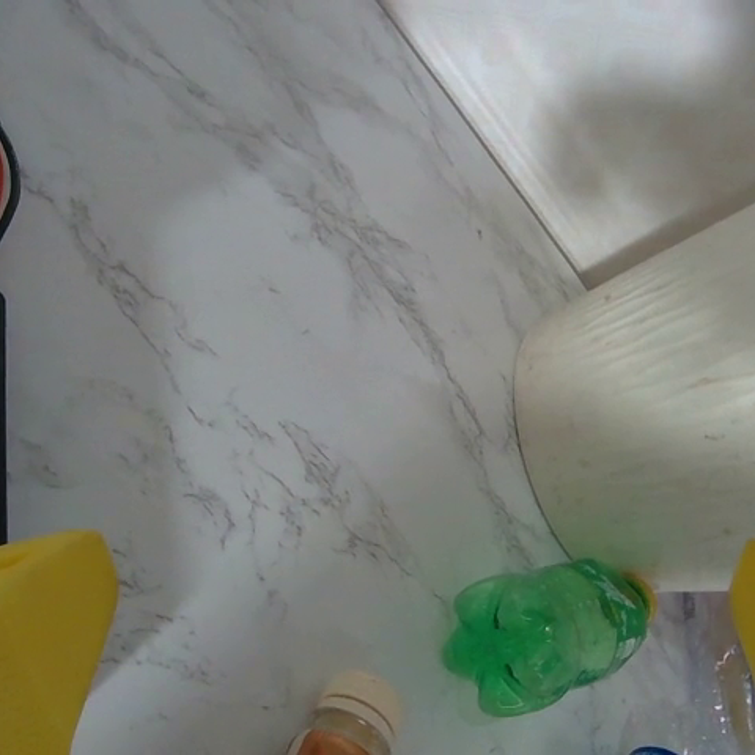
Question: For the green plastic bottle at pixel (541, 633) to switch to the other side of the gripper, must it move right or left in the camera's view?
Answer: left

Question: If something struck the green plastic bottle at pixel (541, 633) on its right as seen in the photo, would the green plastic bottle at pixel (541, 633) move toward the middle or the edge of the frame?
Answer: the middle

